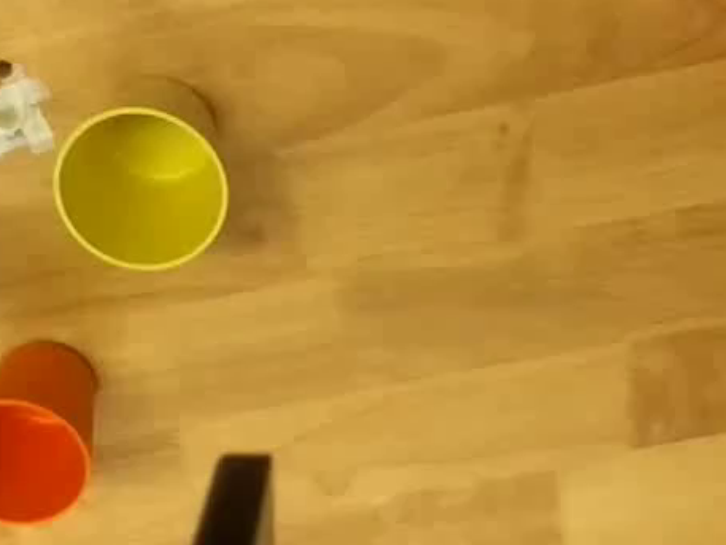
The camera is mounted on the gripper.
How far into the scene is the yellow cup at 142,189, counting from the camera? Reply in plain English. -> The depth is 59.8 cm.
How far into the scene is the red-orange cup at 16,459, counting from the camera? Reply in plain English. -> The depth is 62.5 cm.
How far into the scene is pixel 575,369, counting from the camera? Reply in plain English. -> The depth is 67.3 cm.
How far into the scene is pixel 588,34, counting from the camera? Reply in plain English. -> The depth is 59.0 cm.
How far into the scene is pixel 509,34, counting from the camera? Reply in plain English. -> The depth is 58.8 cm.
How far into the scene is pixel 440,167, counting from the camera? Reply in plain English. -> The depth is 61.8 cm.
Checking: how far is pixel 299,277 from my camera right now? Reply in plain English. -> Roughly 64.2 cm.
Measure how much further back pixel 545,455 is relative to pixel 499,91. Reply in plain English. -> 9.8 cm more distance.
